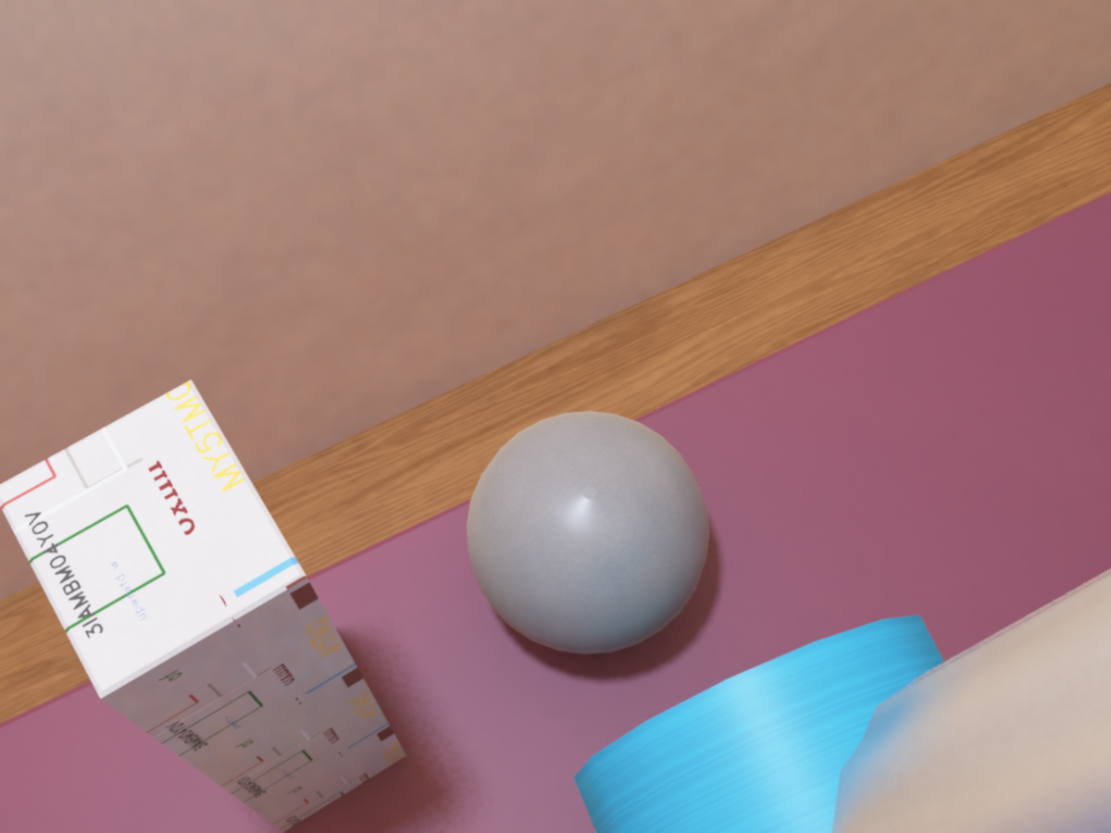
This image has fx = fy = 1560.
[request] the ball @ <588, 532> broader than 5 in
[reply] No
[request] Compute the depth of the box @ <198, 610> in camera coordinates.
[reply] 10.5 in
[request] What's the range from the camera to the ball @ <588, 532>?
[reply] 15.6 in
